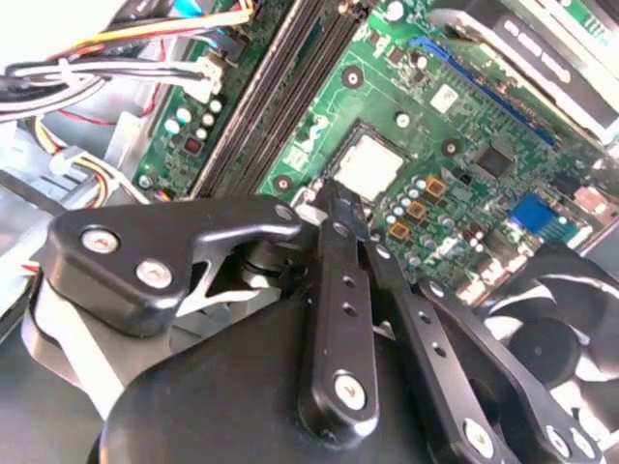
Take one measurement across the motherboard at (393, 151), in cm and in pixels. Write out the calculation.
Actual span ≈ 23.6 cm
Opposite edges: (148, 151), (609, 151)
Span in pixels = 609 - 148 = 461 px
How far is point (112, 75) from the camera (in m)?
0.159
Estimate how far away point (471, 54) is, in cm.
16.1
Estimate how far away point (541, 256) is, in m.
0.209
